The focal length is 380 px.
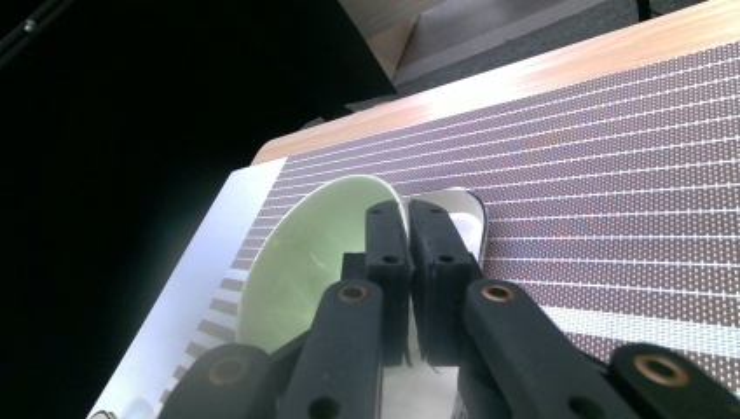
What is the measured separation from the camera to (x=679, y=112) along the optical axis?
19.4cm

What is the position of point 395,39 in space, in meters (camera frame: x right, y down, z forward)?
(0.126, -0.813, 1.827)

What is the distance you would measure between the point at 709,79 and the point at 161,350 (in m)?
0.494

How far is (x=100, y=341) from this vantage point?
1026 millimetres

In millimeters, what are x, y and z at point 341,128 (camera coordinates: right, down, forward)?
(-33, -94, 450)

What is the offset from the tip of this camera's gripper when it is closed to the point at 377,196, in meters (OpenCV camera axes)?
(-0.004, -0.013, 0.102)

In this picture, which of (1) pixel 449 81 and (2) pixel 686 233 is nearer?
(2) pixel 686 233

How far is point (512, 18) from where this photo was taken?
4.799 ft

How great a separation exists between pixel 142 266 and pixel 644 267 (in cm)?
124.8

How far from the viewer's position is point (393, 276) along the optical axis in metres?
0.082

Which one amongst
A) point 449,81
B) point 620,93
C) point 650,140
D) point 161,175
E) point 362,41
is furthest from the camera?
point 449,81

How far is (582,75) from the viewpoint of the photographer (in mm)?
270

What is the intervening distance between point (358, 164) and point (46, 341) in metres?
1.062

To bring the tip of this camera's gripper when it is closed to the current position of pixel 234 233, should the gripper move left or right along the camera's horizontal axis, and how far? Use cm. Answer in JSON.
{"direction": "left", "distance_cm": 16.5}

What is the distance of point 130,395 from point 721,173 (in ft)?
1.660

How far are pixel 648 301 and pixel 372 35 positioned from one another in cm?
164.1

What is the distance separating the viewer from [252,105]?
1.433 metres

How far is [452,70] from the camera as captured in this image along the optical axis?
1516 millimetres

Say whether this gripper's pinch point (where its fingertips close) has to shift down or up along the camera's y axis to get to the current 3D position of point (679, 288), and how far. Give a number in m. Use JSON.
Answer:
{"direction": "down", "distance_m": 0.027}

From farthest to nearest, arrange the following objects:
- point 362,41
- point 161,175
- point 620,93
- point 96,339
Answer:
point 362,41 > point 161,175 > point 96,339 > point 620,93

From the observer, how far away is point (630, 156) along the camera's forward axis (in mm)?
197

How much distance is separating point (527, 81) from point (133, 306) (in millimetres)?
1196

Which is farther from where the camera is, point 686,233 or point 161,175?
point 161,175

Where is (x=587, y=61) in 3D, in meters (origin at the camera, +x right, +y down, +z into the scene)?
(0.160, -0.107, 0.276)

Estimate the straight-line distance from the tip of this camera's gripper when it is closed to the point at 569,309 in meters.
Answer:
0.113

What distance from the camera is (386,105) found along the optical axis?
417 millimetres

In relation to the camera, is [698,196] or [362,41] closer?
[698,196]
